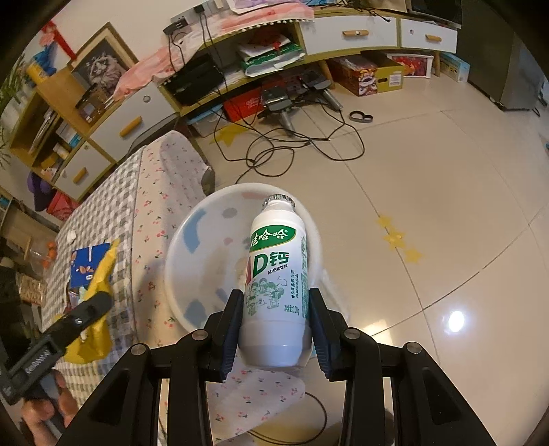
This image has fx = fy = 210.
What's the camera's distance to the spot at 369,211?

51.3 cm

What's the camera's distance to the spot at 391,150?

56.2 cm

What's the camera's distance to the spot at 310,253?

19.3 cm

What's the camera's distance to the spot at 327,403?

36.6 cm

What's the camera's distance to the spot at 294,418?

36.9 cm

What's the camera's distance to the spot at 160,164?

33.9 cm

